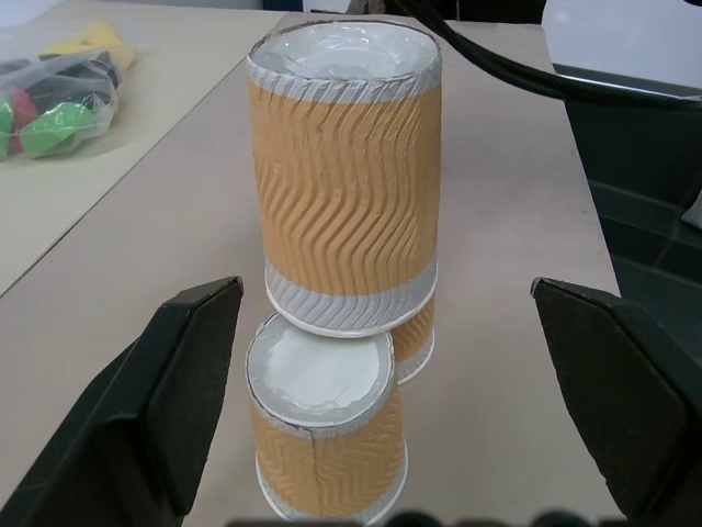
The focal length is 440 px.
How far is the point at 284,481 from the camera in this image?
158mm

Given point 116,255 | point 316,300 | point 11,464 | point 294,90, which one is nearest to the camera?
point 294,90

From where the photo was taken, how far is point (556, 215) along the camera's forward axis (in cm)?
32.7

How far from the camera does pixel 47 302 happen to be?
27.1 cm

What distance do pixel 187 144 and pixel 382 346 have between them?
33.6 cm

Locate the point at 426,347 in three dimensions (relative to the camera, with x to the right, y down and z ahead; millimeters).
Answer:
(40, 45, 236)

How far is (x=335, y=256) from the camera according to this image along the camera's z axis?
0.128 metres

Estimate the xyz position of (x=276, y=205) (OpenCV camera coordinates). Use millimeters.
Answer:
(-22, -17, 127)

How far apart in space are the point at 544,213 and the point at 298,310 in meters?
0.252

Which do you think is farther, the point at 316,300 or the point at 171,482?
the point at 316,300

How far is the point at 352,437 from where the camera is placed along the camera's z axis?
0.454 ft

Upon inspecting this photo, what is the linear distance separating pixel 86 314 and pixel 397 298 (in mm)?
217

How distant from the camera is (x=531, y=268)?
0.942ft

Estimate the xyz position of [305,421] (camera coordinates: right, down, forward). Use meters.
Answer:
(-0.014, 0.048, 0.132)

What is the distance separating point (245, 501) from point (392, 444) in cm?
7.6

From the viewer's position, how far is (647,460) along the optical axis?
0.217 ft

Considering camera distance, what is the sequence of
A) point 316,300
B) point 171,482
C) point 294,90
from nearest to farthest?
1. point 171,482
2. point 294,90
3. point 316,300

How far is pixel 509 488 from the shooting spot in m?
0.188

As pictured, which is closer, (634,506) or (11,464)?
(634,506)

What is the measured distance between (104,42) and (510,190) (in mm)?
490

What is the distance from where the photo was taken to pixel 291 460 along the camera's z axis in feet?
0.475

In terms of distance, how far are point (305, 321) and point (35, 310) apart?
0.720 ft

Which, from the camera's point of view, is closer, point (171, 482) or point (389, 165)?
point (171, 482)
